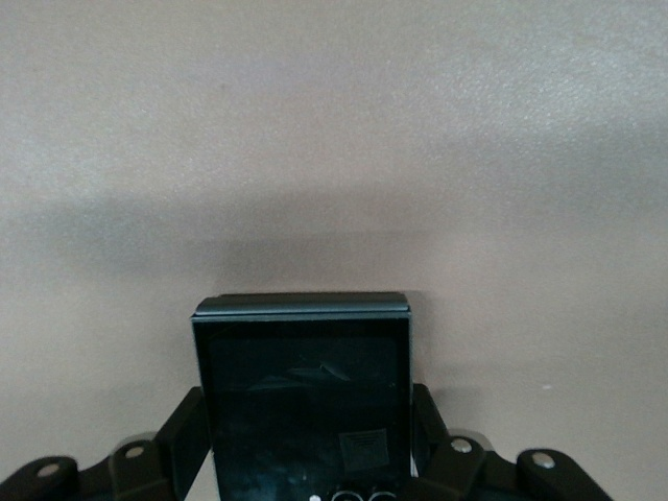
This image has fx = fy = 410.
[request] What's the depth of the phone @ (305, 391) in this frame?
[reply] 0.130 metres
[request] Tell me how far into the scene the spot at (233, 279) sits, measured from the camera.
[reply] 0.142 metres
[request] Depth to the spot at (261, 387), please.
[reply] 0.130 metres
